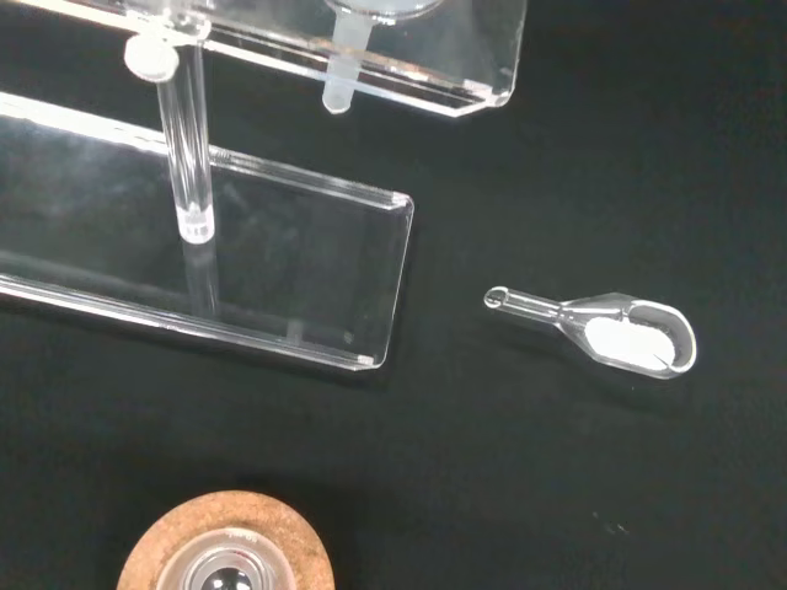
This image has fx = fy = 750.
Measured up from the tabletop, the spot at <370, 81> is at 17.5 cm.
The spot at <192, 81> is 11.6 cm above the tabletop.
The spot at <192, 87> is 11.2 cm above the tabletop.
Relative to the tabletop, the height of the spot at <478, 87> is 18.1 cm.
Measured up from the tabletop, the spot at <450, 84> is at 18.0 cm.
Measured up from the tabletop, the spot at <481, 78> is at 18.1 cm.
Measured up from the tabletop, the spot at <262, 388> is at 0.0 cm.
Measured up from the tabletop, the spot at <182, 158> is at 7.0 cm.
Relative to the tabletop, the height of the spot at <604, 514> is 0.0 cm.
